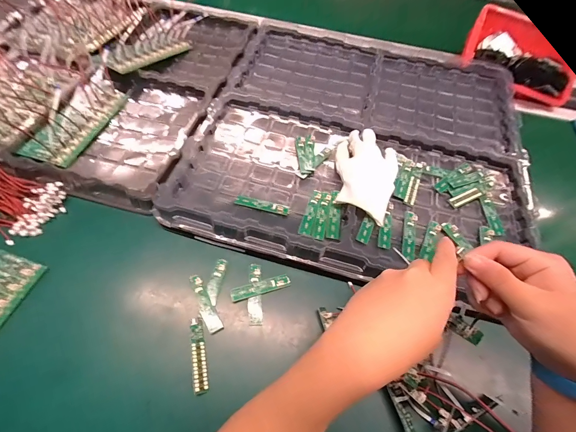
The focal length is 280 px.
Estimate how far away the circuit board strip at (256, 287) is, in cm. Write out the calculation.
Edges: (230, 296), (289, 279)
Physical size ~ 8.8 cm
Size in pixels = sqrt((289 - 230)**2 + (296 - 279)**2) = 61 px
Depth = focal length * physical size / size in pixels = 280 * 8.8 / 61 = 40.4 cm
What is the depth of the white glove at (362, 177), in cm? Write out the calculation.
Edges: (372, 130), (373, 219)
Physical size ~ 14.4 cm
Size in pixels = sqrt((373 - 372)**2 + (219 - 130)**2) = 89 px
Depth = focal length * physical size / size in pixels = 280 * 14.4 / 89 = 45.3 cm
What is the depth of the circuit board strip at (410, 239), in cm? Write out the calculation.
Edges: (410, 211), (407, 259)
Physical size ~ 7.3 cm
Size in pixels = sqrt((410 - 407)**2 + (259 - 211)**2) = 48 px
Depth = focal length * physical size / size in pixels = 280 * 7.3 / 48 = 42.6 cm
